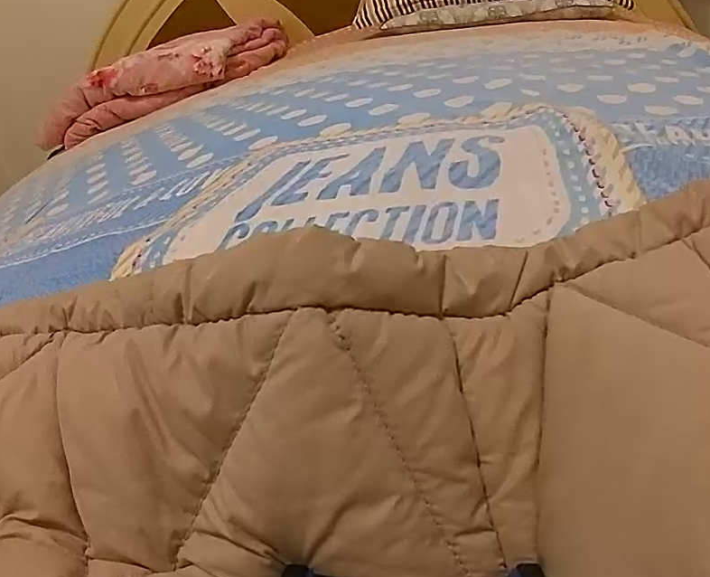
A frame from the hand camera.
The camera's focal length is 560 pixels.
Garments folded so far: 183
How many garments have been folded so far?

So far, 183 garments have been folded.

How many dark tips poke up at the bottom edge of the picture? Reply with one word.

Two

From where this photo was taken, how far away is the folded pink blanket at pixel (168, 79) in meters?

Approximately 1.132 meters

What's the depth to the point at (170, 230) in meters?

Approximately 0.398 meters

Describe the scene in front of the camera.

The camera looks across a bed covered with a printed sheet, with puffy quilted fabric filling the foreground. Folded bedding and a pillow rest toward the far end, near a curved yellowish headboard. Dark tips, probably from the gripper, just show at the bottom edge.

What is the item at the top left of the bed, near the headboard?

It is a folded pink blanket or quilt with a floral pattern.

